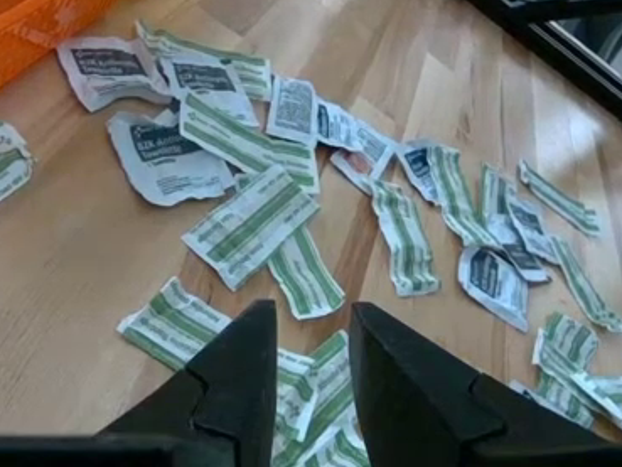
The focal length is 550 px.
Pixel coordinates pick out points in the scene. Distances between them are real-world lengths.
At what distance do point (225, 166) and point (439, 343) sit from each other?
148 millimetres

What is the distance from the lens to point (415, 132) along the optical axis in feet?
1.373

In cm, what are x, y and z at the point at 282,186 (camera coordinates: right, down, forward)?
(-1.6, -2.6, 29.5)

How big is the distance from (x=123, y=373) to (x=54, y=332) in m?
0.029

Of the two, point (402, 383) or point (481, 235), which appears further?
point (481, 235)

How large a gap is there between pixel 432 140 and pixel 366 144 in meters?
0.070

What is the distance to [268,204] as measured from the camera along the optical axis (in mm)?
283

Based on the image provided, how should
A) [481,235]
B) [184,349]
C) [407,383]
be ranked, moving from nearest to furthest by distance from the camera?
[407,383]
[184,349]
[481,235]

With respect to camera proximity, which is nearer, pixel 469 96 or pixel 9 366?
pixel 9 366

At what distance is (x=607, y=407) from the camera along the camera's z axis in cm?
33.1

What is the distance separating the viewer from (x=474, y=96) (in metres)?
0.519

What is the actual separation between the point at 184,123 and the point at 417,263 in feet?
0.503

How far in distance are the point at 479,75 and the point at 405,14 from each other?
0.095 metres

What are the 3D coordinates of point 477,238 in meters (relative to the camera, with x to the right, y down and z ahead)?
(0.109, 0.003, 0.372)

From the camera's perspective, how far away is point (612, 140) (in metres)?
0.665

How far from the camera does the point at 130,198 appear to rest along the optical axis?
241mm

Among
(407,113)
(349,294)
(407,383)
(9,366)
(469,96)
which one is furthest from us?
(469,96)

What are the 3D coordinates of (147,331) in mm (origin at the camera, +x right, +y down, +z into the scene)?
(-64, 38, 209)

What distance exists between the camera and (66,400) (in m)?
0.179

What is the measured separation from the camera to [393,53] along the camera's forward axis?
1.567 feet

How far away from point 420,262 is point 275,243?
3.85 inches

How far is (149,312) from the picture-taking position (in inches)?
8.42

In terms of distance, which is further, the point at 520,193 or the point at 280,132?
the point at 520,193
